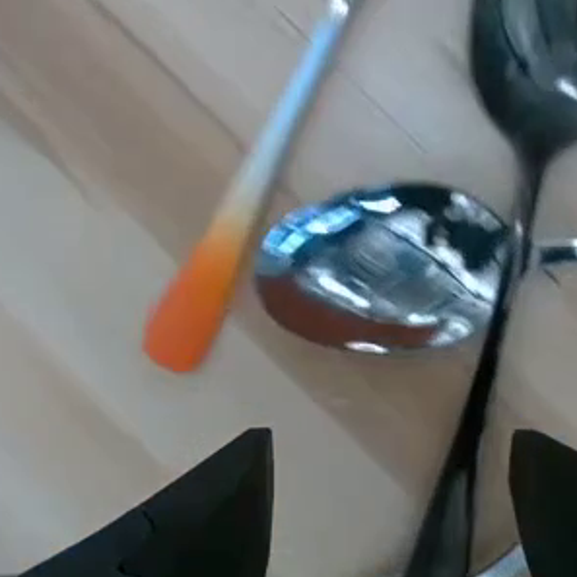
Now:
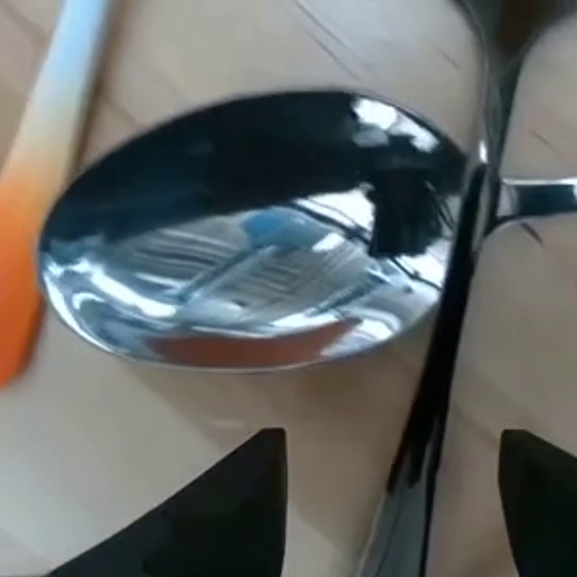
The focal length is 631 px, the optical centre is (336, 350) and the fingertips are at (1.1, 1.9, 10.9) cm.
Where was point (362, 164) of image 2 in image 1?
[445, 229]
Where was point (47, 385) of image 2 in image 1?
[220, 371]
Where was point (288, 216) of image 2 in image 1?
[413, 252]
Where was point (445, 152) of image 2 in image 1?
[498, 225]
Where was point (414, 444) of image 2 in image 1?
[465, 429]
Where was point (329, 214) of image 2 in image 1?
[431, 253]
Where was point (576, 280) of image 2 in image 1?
out of view
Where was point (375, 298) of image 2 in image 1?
[456, 307]
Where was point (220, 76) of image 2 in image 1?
[354, 174]
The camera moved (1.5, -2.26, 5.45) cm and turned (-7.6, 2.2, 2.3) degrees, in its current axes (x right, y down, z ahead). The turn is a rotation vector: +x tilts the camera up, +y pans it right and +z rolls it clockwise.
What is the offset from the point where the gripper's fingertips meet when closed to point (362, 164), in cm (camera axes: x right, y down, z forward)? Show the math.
Same point in image 1: (445, 229)
Lens distortion: small
With the camera's turn undone = (445, 229) rotated by (7.6, -2.2, -2.3) degrees = (417, 136)
Parallax in x = 417 - 362 = 55 px
Pixels from centre = 417 - 336 = 81 px
Depth = (focal length * move right - pixels from centre * move ahead) / parallax = (631 * 1.5 - 81 * 5.45) / 55 = (946.5 - 441.45) / 55 = 505.05 / 55 = 9.2 cm
Right of the camera = (x - centre x) * depth / focal length = (362 - 336) * 9.2 / 631 = 0.4 cm
Down from the camera = (y - centre y) * depth / focal length = (164 - 350) * 9.2 / 631 = -2.7 cm
Offset = (right, down, depth) - fingertips = (0.4, -2.7, 9.2) - (1.1, 1.9, 10.9) = (-0.7, -4.6, -1.7) cm
Between the fingers? no
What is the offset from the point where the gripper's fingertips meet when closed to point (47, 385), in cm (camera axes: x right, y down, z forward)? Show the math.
Same point in image 1: (220, 371)
Lens distortion: small
With the camera's turn undone = (220, 371) rotated by (7.6, -2.2, -2.3) degrees = (193, 292)
Parallax in x = 193 - 47 = 146 px
Pixels from centre = 193 - 336 = -143 px
Depth = (focal length * move right - pixels from centre * move ahead) / parallax = (631 * 1.5 - (-143) * 5.45) / 146 = (946.5 - (-779.35)) / 146 = 1725.85 / 146 = 11.8 cm
Right of the camera = (x - centre x) * depth / focal length = (47 - 336) * 11.8 / 631 = -5.4 cm
Down from the camera = (y - centre y) * depth / focal length = (385 - 350) * 11.8 / 631 = 0.7 cm
Offset = (right, down, depth) - fingertips = (-5.4, 0.7, 11.8) - (1.1, 1.9, 10.9) = (-6.5, -1.2, 0.9) cm
Between the fingers? no
